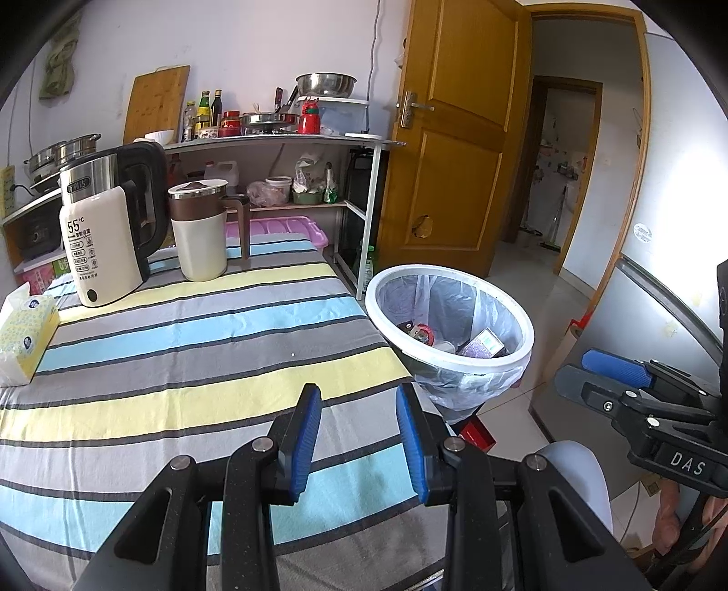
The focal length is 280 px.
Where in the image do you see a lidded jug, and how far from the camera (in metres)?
(200,232), 0.312 metres

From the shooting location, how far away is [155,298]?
1.016 ft

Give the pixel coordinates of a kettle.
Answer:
(103, 227)

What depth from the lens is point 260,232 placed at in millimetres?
1037

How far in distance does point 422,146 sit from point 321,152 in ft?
1.49

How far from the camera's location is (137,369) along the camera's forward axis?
0.21 metres

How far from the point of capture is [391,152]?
1.06 meters

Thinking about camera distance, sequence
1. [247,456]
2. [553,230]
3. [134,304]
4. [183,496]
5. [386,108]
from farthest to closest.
[553,230], [386,108], [134,304], [247,456], [183,496]

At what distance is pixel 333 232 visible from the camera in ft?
4.89

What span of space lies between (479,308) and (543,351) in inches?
40.05

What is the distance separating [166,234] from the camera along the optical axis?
0.32 metres

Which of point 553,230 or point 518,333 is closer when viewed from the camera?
point 518,333

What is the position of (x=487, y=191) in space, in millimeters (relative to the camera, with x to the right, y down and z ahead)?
(692, -691, 1308)

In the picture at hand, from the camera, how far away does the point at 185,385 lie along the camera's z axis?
21.0 centimetres

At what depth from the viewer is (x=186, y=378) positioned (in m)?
0.22

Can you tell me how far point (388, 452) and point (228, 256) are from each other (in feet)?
1.29

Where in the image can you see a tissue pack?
(25,337)

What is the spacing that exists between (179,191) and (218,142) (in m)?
0.67

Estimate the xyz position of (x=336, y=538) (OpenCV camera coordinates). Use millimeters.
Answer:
(-15, 135, 131)
